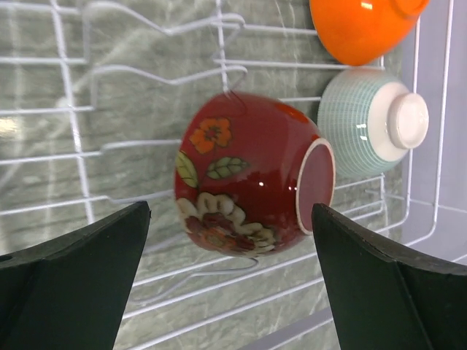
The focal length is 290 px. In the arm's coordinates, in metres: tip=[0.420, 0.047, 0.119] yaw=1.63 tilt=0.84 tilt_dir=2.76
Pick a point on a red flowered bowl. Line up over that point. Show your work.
Red flowered bowl: pixel (248, 175)
Spot straight below the gripper: (226, 207)
Error right in the image ≈ 0.011 m
Error up in the image ≈ 0.017 m
Image right, in the arm's axes = (cos(yaw), sin(yaw)) = (cos(1.63), sin(1.63)) = (-0.059, 0.998)
Image up, in the arm's axes = (-sin(yaw), cos(yaw)) = (-0.998, -0.059)
Move = error right × image right + error up × image up = 0.011 × (-0.059, 0.998) + 0.017 × (-0.998, -0.059) = (-0.018, 0.010) m
Goal = tip + move = (0.420, 0.047) + (-0.018, 0.010) = (0.402, 0.057) m
Length of the move = √((-0.018)² + 0.010²) = 0.021 m
Already lined up (within 0.02 m)? 0.021 ≥ 0.02, so no
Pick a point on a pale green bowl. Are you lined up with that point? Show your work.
Pale green bowl: pixel (357, 124)
Spot straight below the gripper: (226, 207)
Error right in the image ≈ 0.146 m
Error up in the image ≈ 0.047 m
Image right, in the arm's axes = (cos(yaw), sin(yaw)) = (cos(1.63), sin(1.63)) = (-0.059, 0.998)
Image up, in the arm's axes = (-sin(yaw), cos(yaw)) = (-0.998, -0.059)
Move = error right × image right + error up × image up = 0.146 × (-0.059, 0.998) + 0.047 × (-0.998, -0.059) = (-0.056, 0.143) m
Goal = tip + move = (0.420, 0.047) + (-0.056, 0.143) = (0.364, 0.190) m
Length of the move = √((-0.056)² + 0.143²) = 0.154 m
Lined up (within 0.02 m)? 0.154 ≥ 0.02, so no
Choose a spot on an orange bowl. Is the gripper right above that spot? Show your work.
Orange bowl: pixel (357, 29)
Spot straight below the gripper: (226, 207)
Error right in the image ≈ 0.144 m
Error up in the image ≈ 0.128 m
Image right, in the arm's axes = (cos(yaw), sin(yaw)) = (cos(1.63), sin(1.63)) = (-0.059, 0.998)
Image up, in the arm's axes = (-sin(yaw), cos(yaw)) = (-0.998, -0.059)
Move = error right × image right + error up × image up = 0.144 × (-0.059, 0.998) + 0.128 × (-0.998, -0.059) = (-0.136, 0.136) m
Goal = tip + move = (0.420, 0.047) + (-0.136, 0.136) = (0.284, 0.183) m
Length of the move = √((-0.136)² + 0.136²) = 0.192 m
Lined up (within 0.02 m)? 0.192 ≥ 0.02, so no
